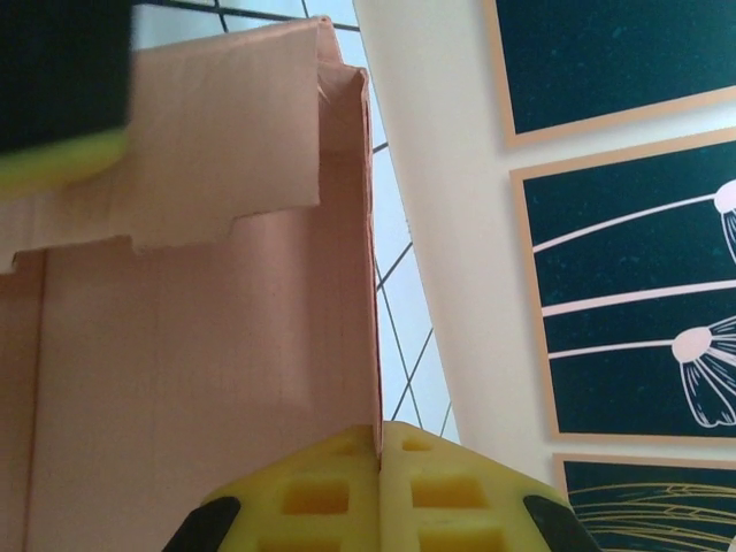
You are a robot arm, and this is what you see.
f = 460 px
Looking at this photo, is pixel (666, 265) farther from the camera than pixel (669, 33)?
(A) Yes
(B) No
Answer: A
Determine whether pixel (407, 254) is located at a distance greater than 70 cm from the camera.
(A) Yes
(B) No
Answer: B
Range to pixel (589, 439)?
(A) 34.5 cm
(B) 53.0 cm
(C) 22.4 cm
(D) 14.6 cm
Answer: B
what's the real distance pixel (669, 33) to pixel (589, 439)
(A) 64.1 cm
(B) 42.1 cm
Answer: B
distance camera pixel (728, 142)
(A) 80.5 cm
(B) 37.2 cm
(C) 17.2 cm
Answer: B
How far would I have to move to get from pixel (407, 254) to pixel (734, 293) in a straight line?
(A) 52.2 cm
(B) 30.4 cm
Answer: B
